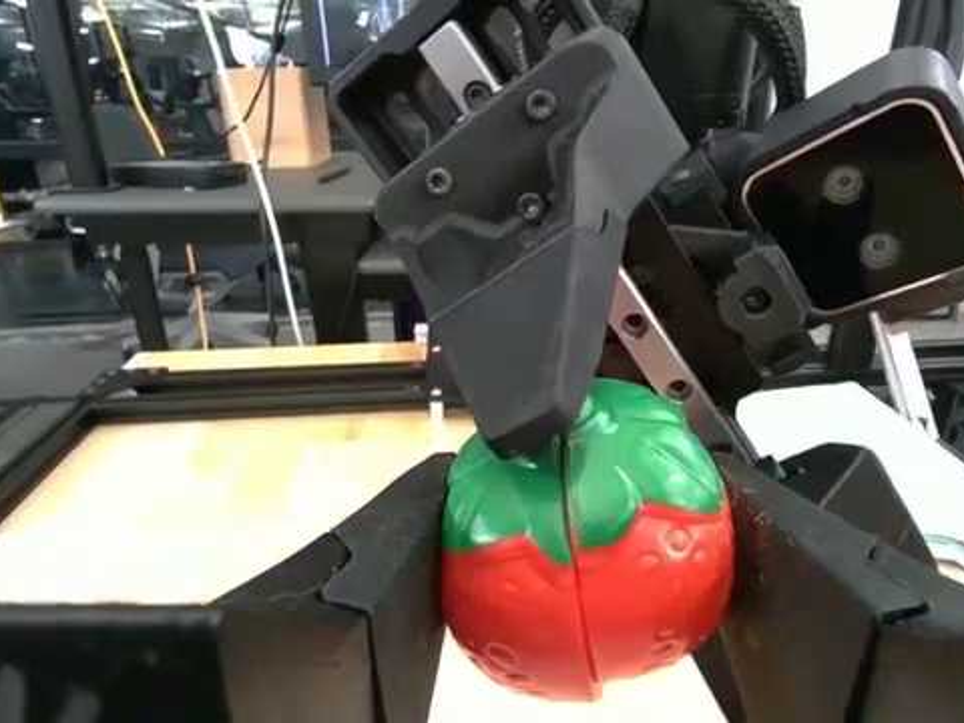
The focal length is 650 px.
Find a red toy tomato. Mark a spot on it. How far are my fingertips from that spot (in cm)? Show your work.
Where the fingertips would meet: at (572, 481), depth ≈ 11.0 cm
Red toy tomato: at (589, 565), depth ≈ 8.1 cm
Forward = object depth − fingertip depth = 8.1 − 11.0 = -2.9 cm
Right of the fingertips ≈ -0.1 cm
Down from the fingertips ≈ 0.5 cm
Total distance = √(forward² + right² + down²) = √((-2.9)² + (-0.1)² + 0.5²) = 2.9 cm
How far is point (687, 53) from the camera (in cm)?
19.4
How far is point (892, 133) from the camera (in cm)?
14.1
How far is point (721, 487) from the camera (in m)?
0.089
